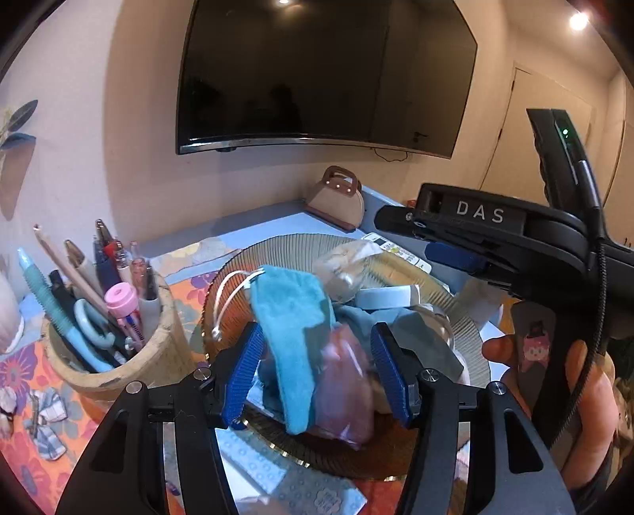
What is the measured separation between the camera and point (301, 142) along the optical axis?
12.82 inches

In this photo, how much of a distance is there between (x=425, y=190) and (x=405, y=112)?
0.506m

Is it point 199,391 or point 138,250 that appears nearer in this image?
point 199,391

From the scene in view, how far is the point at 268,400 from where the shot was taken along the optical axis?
12.2 cm

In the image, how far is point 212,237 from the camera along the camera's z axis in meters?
0.368

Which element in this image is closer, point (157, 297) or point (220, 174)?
point (157, 297)

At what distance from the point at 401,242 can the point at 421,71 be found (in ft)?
1.406

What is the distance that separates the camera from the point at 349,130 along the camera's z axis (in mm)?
375

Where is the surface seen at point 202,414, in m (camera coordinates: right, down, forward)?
(-0.032, 0.043, 0.055)

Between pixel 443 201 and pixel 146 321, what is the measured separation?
6.13 inches

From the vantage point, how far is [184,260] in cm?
31.2

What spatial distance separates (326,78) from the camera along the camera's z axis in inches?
11.01

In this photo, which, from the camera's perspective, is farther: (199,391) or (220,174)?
(220,174)

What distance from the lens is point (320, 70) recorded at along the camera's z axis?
0.264m

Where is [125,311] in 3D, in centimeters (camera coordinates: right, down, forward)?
(-9.9, 2.4, 9.8)

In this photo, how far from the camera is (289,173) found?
48.0cm

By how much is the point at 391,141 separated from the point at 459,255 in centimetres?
40.9
